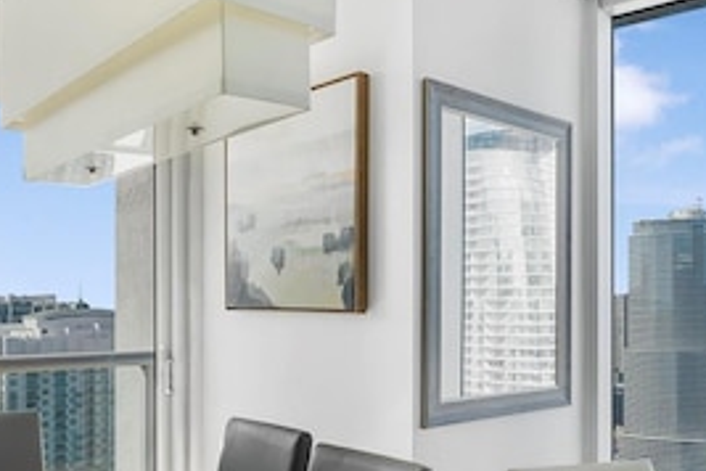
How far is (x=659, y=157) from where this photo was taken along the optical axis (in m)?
3.47

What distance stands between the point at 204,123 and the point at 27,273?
2112 mm

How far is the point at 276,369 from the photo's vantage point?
3.22 metres

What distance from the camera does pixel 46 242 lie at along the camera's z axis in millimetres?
3490

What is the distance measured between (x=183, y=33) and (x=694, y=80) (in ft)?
8.54

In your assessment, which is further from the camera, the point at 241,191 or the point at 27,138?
the point at 241,191

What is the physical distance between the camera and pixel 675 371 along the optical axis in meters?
3.37

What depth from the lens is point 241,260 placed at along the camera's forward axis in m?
3.35

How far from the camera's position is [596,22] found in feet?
11.8

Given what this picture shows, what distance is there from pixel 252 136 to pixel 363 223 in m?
0.71

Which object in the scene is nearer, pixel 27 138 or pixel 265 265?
pixel 27 138

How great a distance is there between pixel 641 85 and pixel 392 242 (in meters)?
1.45

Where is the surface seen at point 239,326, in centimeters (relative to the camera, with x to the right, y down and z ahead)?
(-48, 38, 343)

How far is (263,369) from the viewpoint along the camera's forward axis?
329cm

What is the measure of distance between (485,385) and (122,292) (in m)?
1.71

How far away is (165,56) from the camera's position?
144cm

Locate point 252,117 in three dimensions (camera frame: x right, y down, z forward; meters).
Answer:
(-0.19, -0.22, 1.57)

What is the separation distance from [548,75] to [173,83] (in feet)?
7.58

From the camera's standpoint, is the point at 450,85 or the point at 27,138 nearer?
the point at 27,138

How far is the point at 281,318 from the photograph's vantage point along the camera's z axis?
3211 mm

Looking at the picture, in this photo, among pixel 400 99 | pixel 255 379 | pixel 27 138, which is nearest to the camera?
pixel 27 138

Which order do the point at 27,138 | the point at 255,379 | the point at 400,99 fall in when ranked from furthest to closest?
the point at 255,379
the point at 400,99
the point at 27,138

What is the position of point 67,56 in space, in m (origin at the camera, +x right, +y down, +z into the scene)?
(-0.55, -0.34, 1.62)
